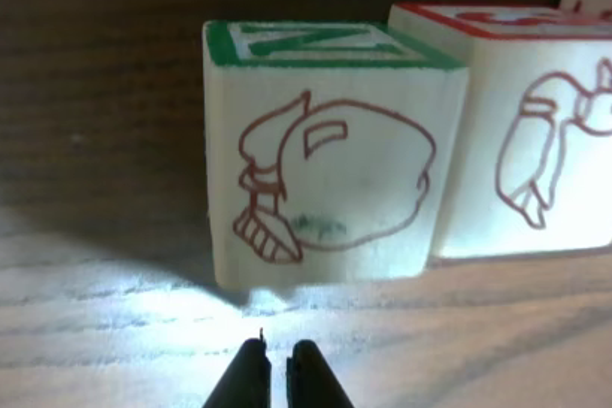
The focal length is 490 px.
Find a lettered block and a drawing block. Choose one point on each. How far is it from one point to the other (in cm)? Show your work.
Lettered block: at (575, 75), depth ≈ 5.8 cm
Drawing block: at (336, 96), depth ≈ 5.2 cm
Gap across the image ≈ 3.0 cm
Depth gap = 5.8 - 5.2 = 0.6 cm
Distance = sqrt(gap across the image^2 + depth gap^2) = sqrt(3.0^2 + 0.6^2) = 3.1 cm
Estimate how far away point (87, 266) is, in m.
0.094
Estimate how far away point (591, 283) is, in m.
0.124
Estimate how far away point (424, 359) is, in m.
0.126
